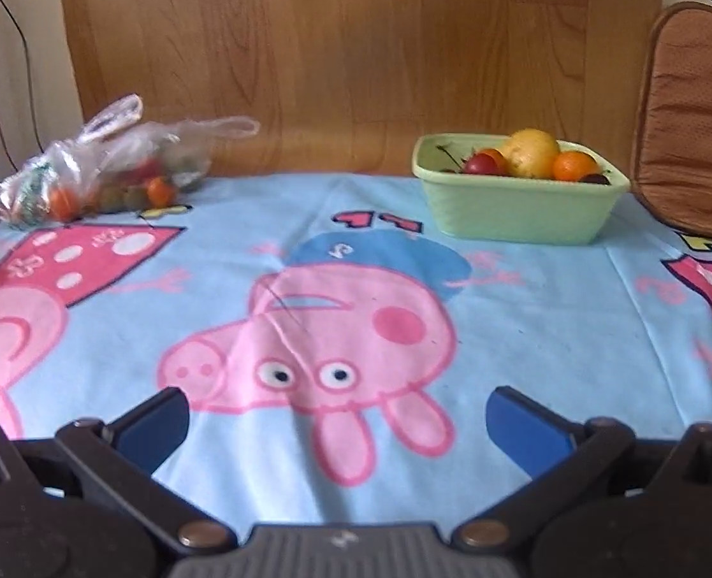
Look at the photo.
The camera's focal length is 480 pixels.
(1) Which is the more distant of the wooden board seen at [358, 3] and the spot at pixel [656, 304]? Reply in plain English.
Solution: The wooden board seen at [358, 3] is farther.
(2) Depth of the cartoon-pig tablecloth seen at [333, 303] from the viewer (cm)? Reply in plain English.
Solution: Its depth is about 28.9 centimeters.
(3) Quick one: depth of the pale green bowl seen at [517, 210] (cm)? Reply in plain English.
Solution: The pale green bowl seen at [517, 210] sits about 32.4 centimeters away.
